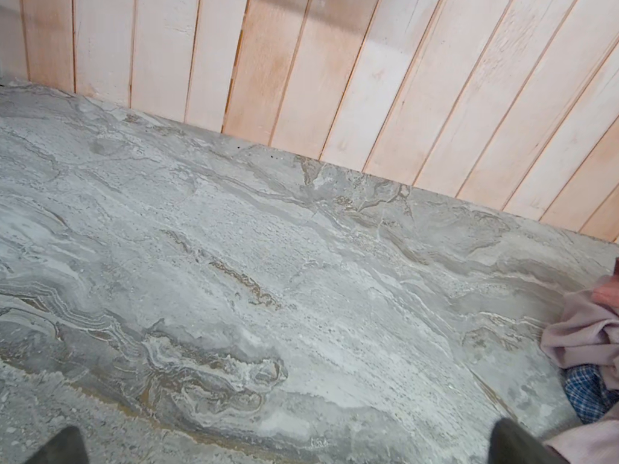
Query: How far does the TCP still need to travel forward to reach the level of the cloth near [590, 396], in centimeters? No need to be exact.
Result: 18 cm
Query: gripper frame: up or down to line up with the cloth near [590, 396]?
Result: down
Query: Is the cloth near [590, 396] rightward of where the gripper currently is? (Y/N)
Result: Y
